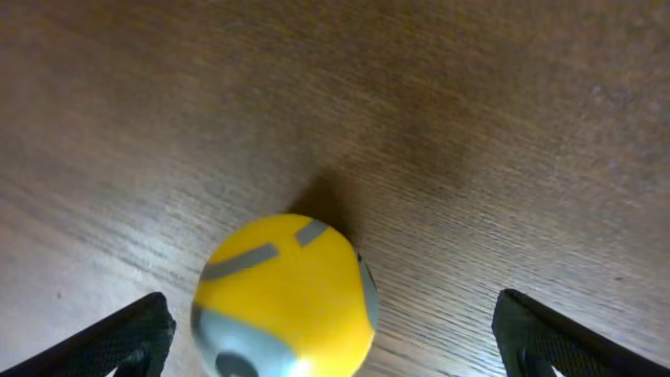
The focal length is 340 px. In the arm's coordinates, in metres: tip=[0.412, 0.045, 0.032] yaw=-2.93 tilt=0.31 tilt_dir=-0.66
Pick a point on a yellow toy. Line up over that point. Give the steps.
Yellow toy: pixel (285, 312)
Where the gripper would land: (333, 309)
Error right in the image ≈ -0.010 m
Error up in the image ≈ 0.004 m
Image right, in the arm's axes = (cos(yaw), sin(yaw)) = (cos(-2.93), sin(-2.93)) = (-0.978, -0.210)
Image up, in the arm's axes = (-sin(yaw), cos(yaw)) = (0.210, -0.978)
Move = error right × image right + error up × image up = -0.010 × (-0.978, -0.210) + 0.004 × (0.210, -0.978) = (0.011, -0.002) m
New position = tip + move = (0.412, 0.045) + (0.011, -0.002) = (0.423, 0.043) m
Length of the move = √(0.011² + (-0.002)²) = 0.011 m
Lined up before moving (within 0.02 m)? 0.011 < 0.02, so yes
